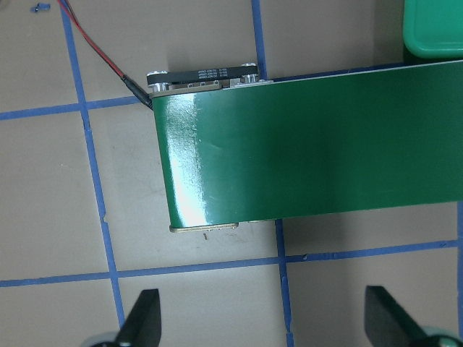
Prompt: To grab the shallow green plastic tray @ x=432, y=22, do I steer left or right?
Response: To line up with the shallow green plastic tray @ x=432, y=22, the gripper must shift right.

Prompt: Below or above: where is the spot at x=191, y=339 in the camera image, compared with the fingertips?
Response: The spot at x=191, y=339 appears below the fingertips in the camera image.

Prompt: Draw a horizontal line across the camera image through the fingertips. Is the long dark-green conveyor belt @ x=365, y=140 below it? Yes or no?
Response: No.

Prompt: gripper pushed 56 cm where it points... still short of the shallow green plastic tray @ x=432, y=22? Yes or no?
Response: no

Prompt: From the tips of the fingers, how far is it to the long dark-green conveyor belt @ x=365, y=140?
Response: The long dark-green conveyor belt @ x=365, y=140 sits 25.8 cm from the gripper's fingertips.

